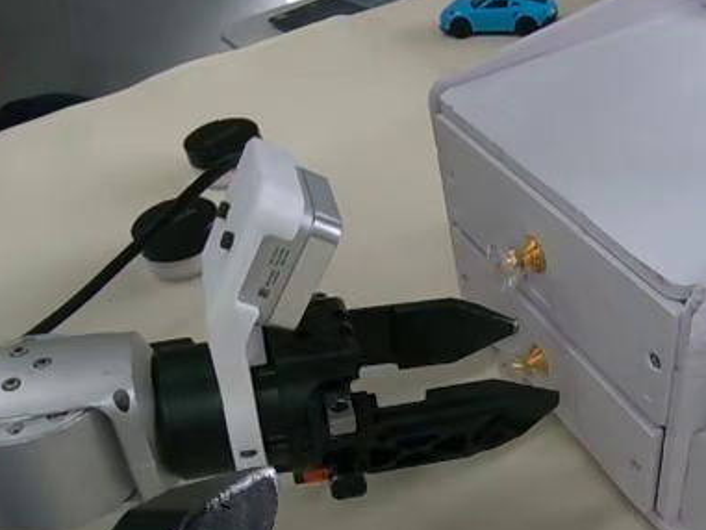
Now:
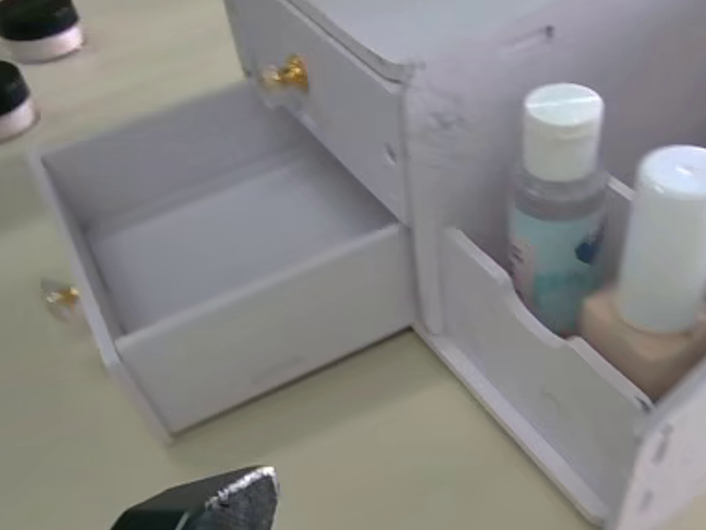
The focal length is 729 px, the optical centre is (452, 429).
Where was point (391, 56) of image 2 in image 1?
[676, 279]
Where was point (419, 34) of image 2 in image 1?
[698, 243]
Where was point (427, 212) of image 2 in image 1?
[687, 418]
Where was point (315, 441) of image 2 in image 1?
out of view
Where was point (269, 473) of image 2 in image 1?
on the gripper
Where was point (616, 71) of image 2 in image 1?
out of view
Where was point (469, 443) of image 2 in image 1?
out of view
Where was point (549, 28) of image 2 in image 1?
out of view
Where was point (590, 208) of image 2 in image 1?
out of view
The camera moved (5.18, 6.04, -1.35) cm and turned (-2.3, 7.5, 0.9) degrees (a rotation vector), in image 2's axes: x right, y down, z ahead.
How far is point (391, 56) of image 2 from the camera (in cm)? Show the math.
Same point in image 1: (676, 279)
Lens distortion: small
Corrected for the turn = (676, 279) rotated by (2.3, -7.5, -0.9) degrees = (574, 251)
Shift in y = 251 − 56 = 195 px
Pixels from centre = 251 − 429 = -178 px
Depth = (focal length × move down − pixels from centre × move ahead) ÷ shift = (729 × 6.04 − (-178) × (-1.35)) ÷ 195 = (4403.16 − 240.3) ÷ 195 = 4162.86 ÷ 195 = 21.3 cm
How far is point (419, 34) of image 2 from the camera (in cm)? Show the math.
Same point in image 1: (698, 243)
Lens distortion: small
Corrected for the turn = (698, 243) rotated by (2.3, -7.5, -0.9) degrees = (595, 215)
Shift in y = 215 − 34 = 181 px
Pixels from centre = 215 − 429 = -214 px
Depth = (focal length × move down − pixels from centre × move ahead) ÷ shift = (729 × 6.04 − (-214) × (-1.35)) ÷ 181 = (4403.16 − 288.9) ÷ 181 = 4114.26 ÷ 181 = 22.7 cm
